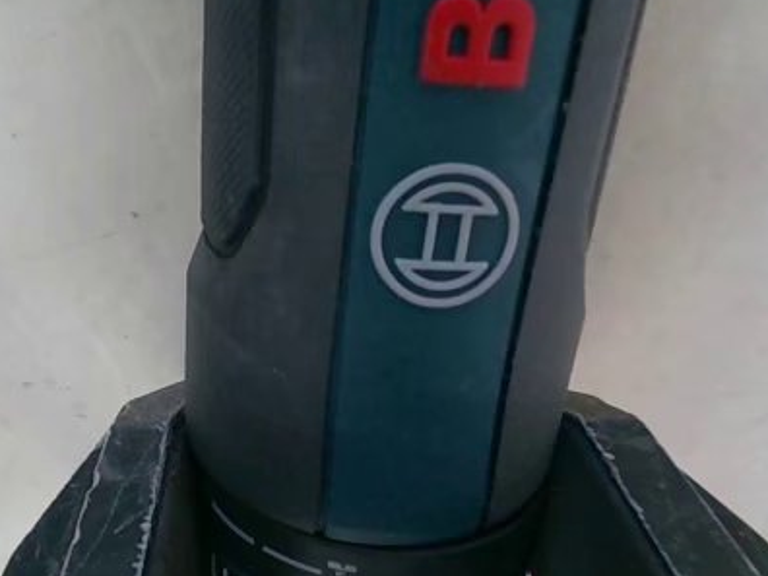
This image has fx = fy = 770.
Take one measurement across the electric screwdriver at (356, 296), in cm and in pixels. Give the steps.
Physical size: about 3.6 cm
Endpoints: (188, 288), (583, 308)
Apparent size = sqrt((583 - 188)^2 + (308 - 288)^2) = 396 px
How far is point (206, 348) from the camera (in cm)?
7.1
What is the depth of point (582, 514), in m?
0.075
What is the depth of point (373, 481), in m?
0.068
